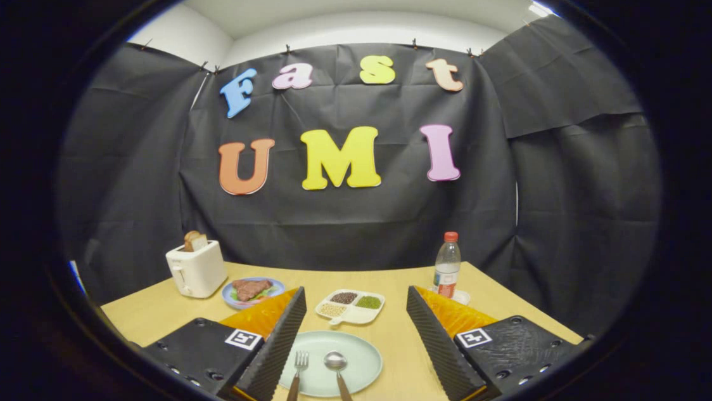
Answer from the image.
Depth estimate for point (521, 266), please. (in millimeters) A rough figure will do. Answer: 715mm.
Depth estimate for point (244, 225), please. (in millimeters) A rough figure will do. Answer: 873mm.
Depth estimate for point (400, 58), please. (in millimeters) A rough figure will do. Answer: 879mm.
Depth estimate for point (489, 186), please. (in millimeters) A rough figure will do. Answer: 843mm.
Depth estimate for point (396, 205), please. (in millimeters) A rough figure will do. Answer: 876mm.
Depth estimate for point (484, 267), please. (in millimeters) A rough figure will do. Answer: 836mm.
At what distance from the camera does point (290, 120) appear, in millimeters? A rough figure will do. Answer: 874mm.
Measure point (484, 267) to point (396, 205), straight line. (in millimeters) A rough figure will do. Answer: 599mm.
